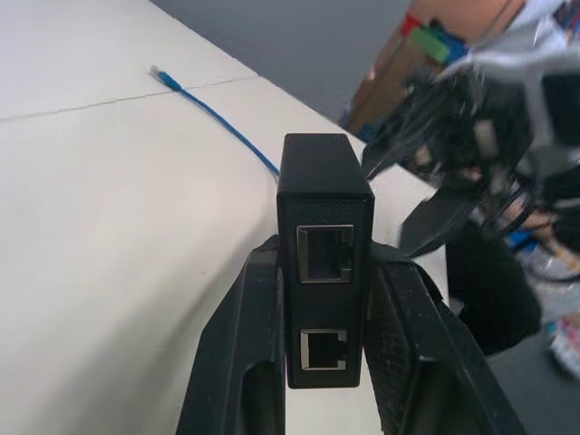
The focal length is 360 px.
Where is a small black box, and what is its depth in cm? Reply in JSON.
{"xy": [324, 194], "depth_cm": 7.4}
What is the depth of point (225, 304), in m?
0.069
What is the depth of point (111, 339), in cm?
17.6
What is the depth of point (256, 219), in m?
0.302
